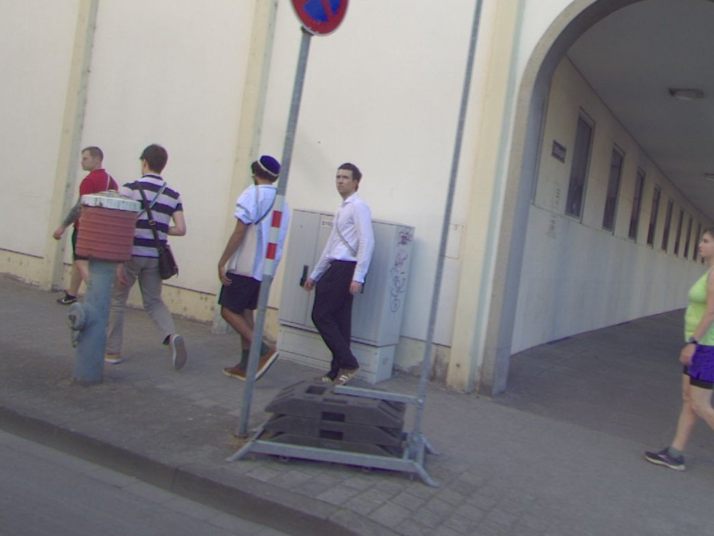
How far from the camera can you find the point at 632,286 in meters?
15.0

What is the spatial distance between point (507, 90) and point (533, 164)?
708 millimetres

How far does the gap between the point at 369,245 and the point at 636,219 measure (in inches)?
432

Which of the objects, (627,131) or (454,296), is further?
(627,131)

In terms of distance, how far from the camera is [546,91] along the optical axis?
6048 millimetres

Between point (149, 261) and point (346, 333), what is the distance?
1.71 meters

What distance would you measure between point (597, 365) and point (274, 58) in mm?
5214

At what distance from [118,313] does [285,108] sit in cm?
269

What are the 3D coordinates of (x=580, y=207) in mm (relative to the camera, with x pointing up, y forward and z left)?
(907, 10170, -3523)

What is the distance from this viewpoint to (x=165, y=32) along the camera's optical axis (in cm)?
820

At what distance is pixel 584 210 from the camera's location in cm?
1033

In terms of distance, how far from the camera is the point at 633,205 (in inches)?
542

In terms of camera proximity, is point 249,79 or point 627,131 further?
point 627,131

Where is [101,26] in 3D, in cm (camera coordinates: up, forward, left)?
(286, 873, 309)

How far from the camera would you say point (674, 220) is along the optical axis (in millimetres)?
19598

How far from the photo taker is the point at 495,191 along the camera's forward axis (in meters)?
5.96

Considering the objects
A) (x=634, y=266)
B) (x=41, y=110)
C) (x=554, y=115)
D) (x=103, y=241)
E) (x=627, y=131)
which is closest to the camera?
(x=103, y=241)

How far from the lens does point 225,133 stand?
771 cm

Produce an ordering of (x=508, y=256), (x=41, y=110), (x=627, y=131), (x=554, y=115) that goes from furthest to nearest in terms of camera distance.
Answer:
(x=627, y=131)
(x=41, y=110)
(x=554, y=115)
(x=508, y=256)

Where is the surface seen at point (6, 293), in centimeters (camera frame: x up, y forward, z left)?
(-28, 875, 411)

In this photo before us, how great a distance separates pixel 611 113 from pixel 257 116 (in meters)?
6.56

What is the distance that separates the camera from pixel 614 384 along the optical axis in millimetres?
7204

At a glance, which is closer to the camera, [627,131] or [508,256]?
[508,256]
